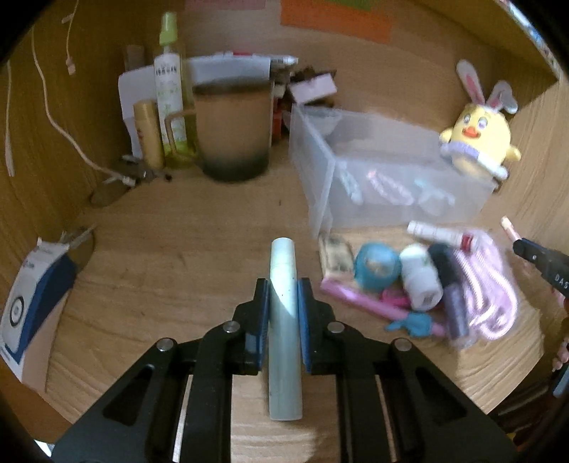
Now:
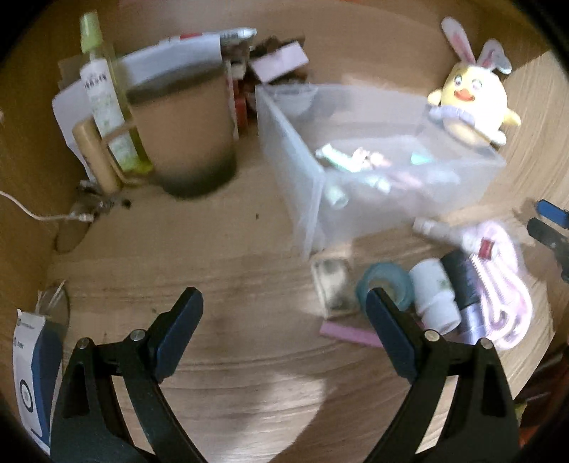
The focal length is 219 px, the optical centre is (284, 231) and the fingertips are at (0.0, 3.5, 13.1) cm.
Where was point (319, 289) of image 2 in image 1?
[323, 255]
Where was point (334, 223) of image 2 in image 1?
[341, 209]
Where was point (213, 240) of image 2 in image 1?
[241, 213]
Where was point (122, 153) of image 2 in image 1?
[175, 134]
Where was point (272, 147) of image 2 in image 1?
[300, 152]
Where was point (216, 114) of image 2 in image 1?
[261, 118]
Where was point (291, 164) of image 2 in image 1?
[313, 163]
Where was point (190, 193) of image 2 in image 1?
[225, 179]
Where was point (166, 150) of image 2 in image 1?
[216, 138]
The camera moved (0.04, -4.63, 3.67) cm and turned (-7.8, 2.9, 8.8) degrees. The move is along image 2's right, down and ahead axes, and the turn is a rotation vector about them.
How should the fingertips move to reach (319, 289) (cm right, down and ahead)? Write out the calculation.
Match in image 1: (323, 255)
Lens distortion: small
With the camera's turn undone = (323, 255) rotated by (7.8, -2.9, -8.8) degrees = (312, 220)
Parallax in y = 220 - 289 = -69 px
Pixels from centre = 220 - 231 = -11 px
Depth = (focal length * move down - pixels from centre * move ahead) / parallax = (219 * (-4.63) - (-11) * 3.67) / (-69) = (-1013.97 - (-40.37)) / (-69) = -973.6 / (-69) = 14.1 cm
Right of the camera ~ 2.3 cm
Down from the camera ~ 3.9 cm
From the fingertips = (right, down, depth) - fingertips = (2.3, 3.9, 14.1) - (0.0, 3.5, 13.1) = (2.3, 0.4, 1.0) cm
Between the fingers? maybe
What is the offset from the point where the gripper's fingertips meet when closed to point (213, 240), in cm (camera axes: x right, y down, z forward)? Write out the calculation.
Match in image 1: (241, 213)
Lens distortion: small
With the camera's turn undone = (241, 213) rotated by (7.8, -2.9, -8.8) degrees = (224, 190)
Parallax in y = 190 - 240 = -50 px
Pixels from centre = 190 - 231 = -41 px
Depth = (focal length * move down - pixels from centre * move ahead) / parallax = (219 * (-4.63) - (-41) * 3.67) / (-50) = (-1013.97 - (-150.47)) / (-50) = -863.5 / (-50) = 17.3 cm
Right of the camera ~ -5.8 cm
Down from the camera ~ 0.8 cm
From the fingertips = (right, down, depth) - fingertips = (-5.8, 0.8, 17.3) - (0.0, 3.5, 13.1) = (-5.8, -2.7, 4.2) cm
Between the fingers? no
